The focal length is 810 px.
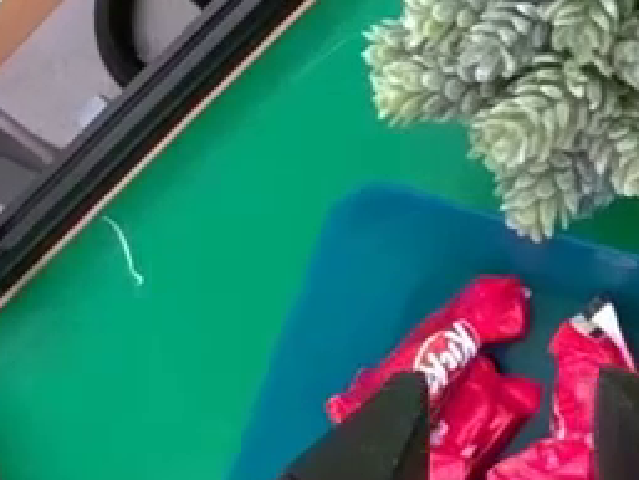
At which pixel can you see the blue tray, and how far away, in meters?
(354, 317), 0.281 meters

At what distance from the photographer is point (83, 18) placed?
5.191 ft

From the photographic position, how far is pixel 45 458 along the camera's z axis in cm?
36.6

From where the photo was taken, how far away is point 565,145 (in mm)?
192

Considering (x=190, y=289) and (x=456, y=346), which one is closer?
(x=456, y=346)

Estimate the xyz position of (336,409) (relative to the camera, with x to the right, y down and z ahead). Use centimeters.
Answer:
(0.6, 5.7, 27.2)

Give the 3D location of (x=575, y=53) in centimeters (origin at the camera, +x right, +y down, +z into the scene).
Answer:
(6.0, -4.4, 18.4)

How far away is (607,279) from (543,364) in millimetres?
50

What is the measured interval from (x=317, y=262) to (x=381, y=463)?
18.2cm

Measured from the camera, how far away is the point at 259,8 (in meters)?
0.367

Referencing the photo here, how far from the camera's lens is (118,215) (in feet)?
1.263

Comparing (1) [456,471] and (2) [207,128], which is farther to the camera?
(2) [207,128]

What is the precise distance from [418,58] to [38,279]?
248 mm

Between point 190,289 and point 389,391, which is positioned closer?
point 389,391

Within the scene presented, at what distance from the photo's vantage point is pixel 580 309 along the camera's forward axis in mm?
272

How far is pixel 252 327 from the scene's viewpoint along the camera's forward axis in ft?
1.112

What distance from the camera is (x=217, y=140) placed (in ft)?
1.220

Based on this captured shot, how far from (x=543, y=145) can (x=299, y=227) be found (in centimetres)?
16.8
